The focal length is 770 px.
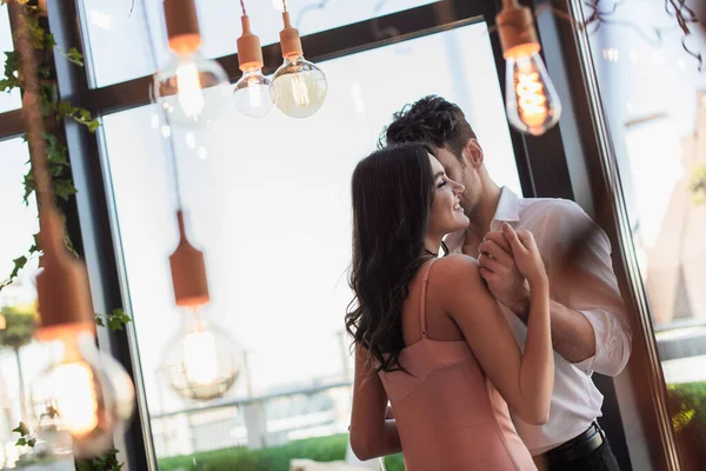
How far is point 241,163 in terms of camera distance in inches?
88.0

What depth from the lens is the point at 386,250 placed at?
1176 mm

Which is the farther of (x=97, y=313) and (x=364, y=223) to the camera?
(x=97, y=313)

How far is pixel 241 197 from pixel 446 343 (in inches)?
49.4

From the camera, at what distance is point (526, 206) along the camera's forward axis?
150cm

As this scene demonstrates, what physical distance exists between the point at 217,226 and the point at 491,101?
864 mm

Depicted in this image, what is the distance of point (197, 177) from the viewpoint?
2.33m

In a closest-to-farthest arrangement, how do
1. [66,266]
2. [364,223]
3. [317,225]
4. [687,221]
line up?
[687,221]
[66,266]
[364,223]
[317,225]

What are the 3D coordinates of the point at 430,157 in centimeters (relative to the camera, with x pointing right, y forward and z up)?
(12, 119, 12)

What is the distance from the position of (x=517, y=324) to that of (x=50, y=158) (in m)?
1.43

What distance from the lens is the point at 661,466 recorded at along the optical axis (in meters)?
0.44

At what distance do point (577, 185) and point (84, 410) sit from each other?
28.5 inches

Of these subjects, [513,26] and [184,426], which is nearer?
[513,26]

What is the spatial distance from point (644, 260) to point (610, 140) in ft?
0.22

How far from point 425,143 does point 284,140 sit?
2.55ft

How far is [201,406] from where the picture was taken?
2225mm

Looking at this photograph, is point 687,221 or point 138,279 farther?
point 138,279

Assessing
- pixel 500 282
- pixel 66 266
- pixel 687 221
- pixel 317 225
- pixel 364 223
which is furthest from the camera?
pixel 317 225

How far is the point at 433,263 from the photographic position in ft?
3.71

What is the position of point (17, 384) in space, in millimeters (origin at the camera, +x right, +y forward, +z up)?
(-1025, 2336, -454)

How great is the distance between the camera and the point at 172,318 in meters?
2.27

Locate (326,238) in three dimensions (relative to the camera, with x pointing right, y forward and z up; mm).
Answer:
(-75, 2176, -8)

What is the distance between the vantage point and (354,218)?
4.06 feet
